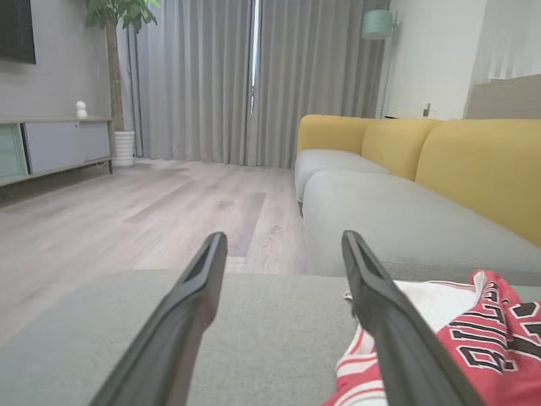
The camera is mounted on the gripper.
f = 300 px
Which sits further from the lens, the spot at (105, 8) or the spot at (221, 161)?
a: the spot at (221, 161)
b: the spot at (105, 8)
a
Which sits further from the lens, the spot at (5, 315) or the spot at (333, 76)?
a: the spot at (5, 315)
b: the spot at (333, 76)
b
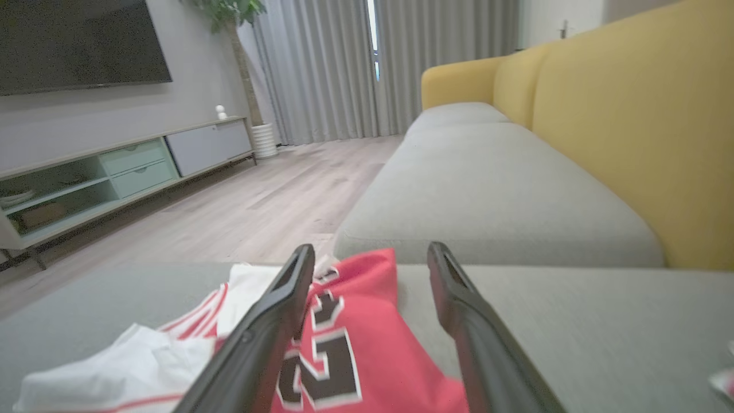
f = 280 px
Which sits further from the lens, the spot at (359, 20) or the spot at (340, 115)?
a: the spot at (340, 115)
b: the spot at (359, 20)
a
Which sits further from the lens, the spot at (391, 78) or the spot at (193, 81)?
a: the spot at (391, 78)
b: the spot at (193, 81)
a
